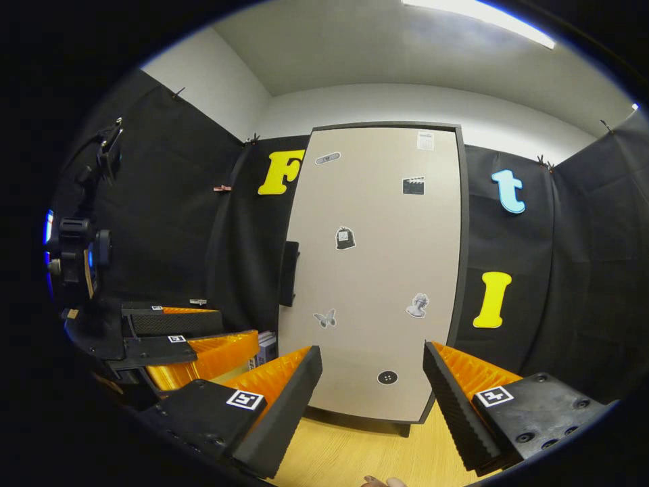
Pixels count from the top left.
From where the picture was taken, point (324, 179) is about 46 centimeters away.
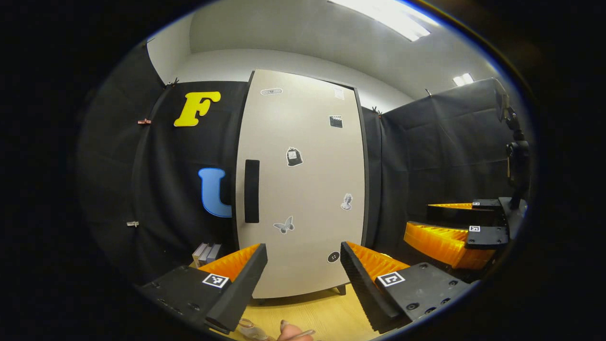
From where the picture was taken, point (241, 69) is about 103 centimeters away.
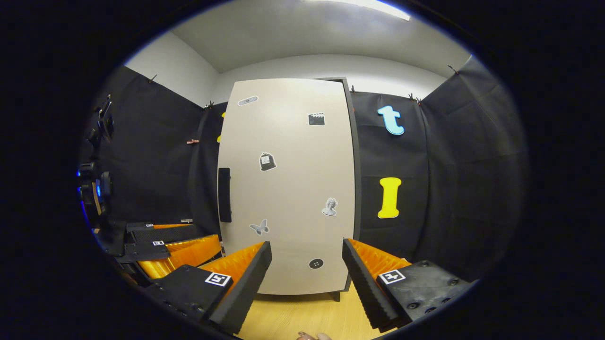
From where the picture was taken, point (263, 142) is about 39 centimeters away.
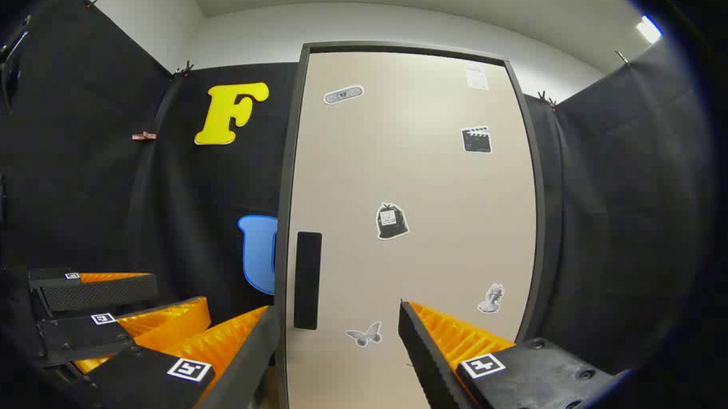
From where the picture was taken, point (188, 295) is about 72 centimeters away.
